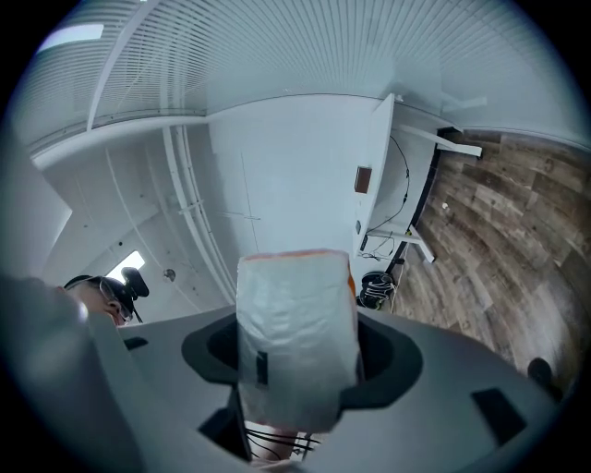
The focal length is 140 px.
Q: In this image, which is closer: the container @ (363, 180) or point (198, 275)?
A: container @ (363, 180)
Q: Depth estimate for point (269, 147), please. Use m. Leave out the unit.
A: 1.49
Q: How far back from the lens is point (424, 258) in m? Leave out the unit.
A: 1.20
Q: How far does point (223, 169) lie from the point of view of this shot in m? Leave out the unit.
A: 1.81
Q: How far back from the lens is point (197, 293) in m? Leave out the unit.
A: 3.04
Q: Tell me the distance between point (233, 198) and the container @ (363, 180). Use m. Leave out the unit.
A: 1.85
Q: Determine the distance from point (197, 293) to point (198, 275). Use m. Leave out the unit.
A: 0.94
